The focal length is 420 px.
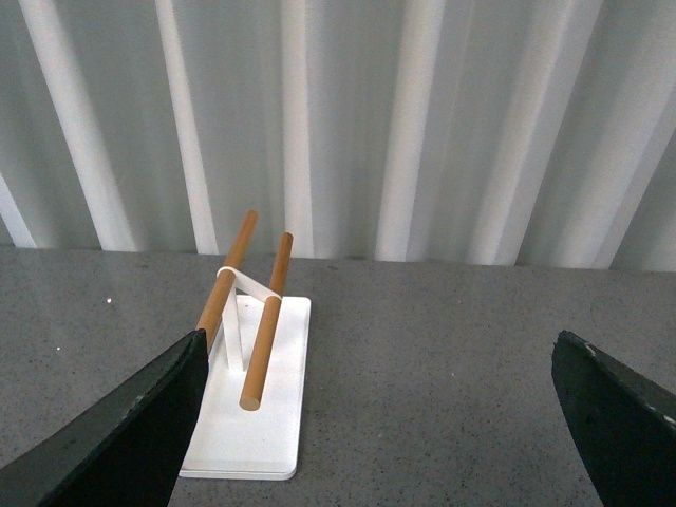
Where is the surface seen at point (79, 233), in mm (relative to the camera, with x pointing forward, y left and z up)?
(710, 437, 44)

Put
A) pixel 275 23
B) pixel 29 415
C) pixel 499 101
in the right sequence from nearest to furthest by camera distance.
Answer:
pixel 29 415
pixel 275 23
pixel 499 101

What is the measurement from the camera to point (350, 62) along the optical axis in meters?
0.54

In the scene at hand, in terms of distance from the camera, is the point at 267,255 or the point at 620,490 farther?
the point at 267,255

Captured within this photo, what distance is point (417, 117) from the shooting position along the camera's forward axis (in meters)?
0.55

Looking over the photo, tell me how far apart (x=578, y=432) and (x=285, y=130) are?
547 millimetres

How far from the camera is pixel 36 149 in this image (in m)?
0.62

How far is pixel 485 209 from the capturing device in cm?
66.3

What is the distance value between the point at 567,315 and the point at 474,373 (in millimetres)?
201

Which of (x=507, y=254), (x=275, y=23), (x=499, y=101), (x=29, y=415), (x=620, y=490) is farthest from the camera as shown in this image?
(x=507, y=254)

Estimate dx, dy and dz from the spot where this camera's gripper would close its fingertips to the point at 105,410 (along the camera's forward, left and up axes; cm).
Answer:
(-3.1, 4.8, -0.4)

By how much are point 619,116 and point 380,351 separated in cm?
45.5

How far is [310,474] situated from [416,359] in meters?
0.19

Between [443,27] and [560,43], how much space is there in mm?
145

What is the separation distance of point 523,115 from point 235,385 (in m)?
0.50

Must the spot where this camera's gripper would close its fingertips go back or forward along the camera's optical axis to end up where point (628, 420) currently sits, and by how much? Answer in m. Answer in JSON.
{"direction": "back", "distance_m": 0.024}

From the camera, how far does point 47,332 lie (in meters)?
0.51

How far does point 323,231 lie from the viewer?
26.01 inches

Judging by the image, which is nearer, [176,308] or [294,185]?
[176,308]

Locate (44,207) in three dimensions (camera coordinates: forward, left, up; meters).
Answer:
(0.662, 0.463, 0.083)

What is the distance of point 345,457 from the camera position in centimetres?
38.4

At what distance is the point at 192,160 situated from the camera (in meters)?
0.58

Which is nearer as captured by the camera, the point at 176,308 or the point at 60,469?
the point at 60,469

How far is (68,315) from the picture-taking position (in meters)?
0.54

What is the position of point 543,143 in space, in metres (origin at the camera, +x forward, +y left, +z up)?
(0.580, -0.286, 0.162)

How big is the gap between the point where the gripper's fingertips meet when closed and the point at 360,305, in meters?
0.48

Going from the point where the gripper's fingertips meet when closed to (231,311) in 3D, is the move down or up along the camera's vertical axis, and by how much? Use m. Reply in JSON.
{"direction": "down", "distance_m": 0.029}
